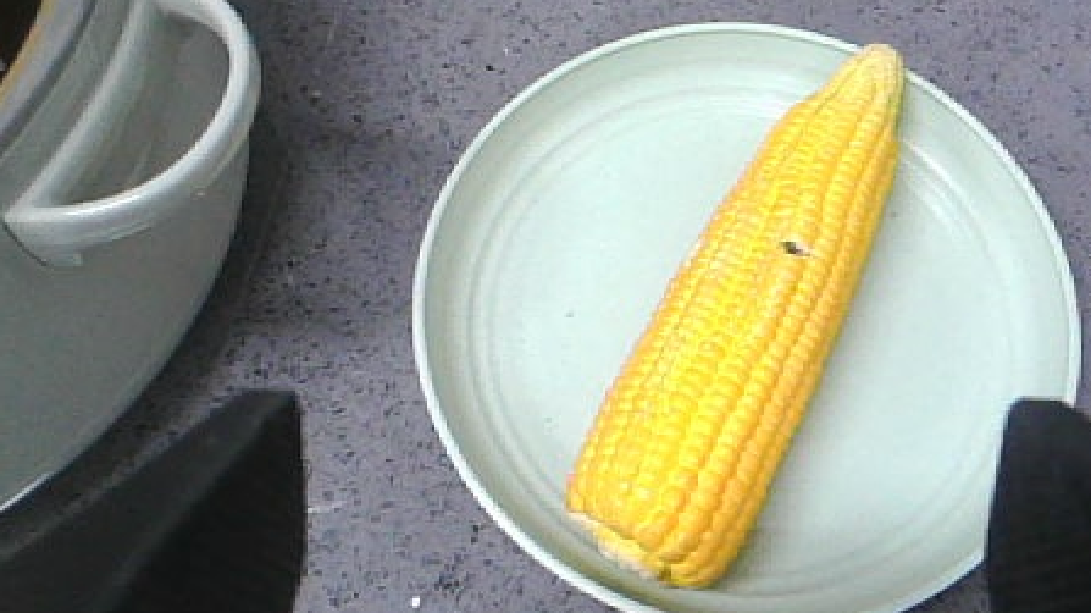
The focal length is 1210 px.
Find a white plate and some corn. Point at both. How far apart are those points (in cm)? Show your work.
White plate: pixel (579, 196), depth ≈ 39.3 cm
Corn: pixel (704, 404), depth ≈ 31.7 cm
Gap in the image plane ≈ 6.5 cm
Depth gap = 39.3 − 31.7 = 7.6 cm
Straight-line distance = √(gap in the image plane² + depth gap²) = √(6.5² + 7.6²) = 10.0 cm
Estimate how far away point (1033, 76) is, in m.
0.437
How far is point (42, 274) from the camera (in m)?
0.279
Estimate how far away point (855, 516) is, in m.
0.346
